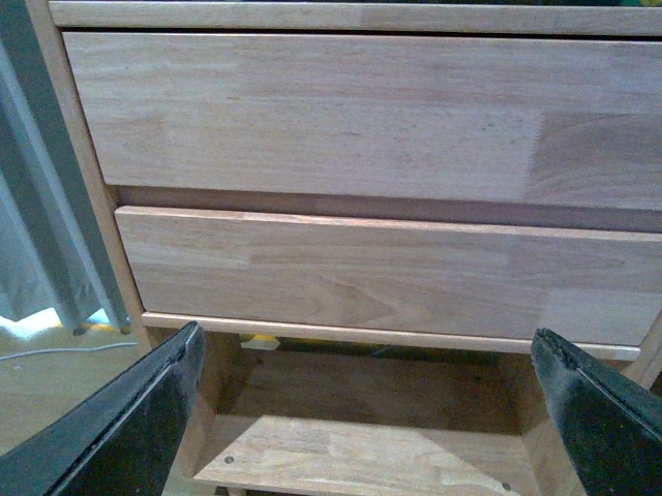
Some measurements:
<question>Please report the distance between the lens and pixel (174, 310). No need to be exact. Use a full sentence.</question>
<answer>From the lens, pixel (174, 310) is about 468 millimeters away.</answer>
<question>Does the gap between the lens and pixel (43, 35) exceed 700 millimeters?</question>
<answer>no</answer>
<question>Is pixel (582, 382) nearer the camera than pixel (587, 70) is?</question>
<answer>yes</answer>
